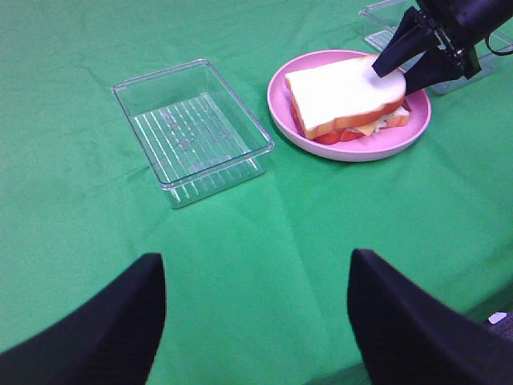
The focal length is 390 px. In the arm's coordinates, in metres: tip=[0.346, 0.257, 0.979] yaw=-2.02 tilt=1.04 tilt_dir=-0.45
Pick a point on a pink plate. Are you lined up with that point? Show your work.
Pink plate: at (387, 142)
Spot straight below the gripper: below the picture
Offset right in the picture ≈ 0.177 m
Offset up in the picture ≈ 0.294 m
Picture right, in the arm's axes = (cos(yaw), sin(yaw)) = (cos(-2.02), sin(-2.02)) = (-0.434, -0.901)
Picture up, in the arm's axes = (-sin(yaw), cos(yaw)) = (0.901, -0.434)
Move = offset right · picture right + offset up · picture up = 0.177 · (-0.434, -0.901) + 0.294 · (0.901, -0.434) = (0.188, -0.287) m
Target = tip + move = (0.346, 0.257) + (0.188, -0.287) = (0.534, -0.030) m
Distance to move = √(0.188² + (-0.287)²) = 0.343 m
Lined up (within 0.02 m)? 0.343 ≥ 0.02, so no
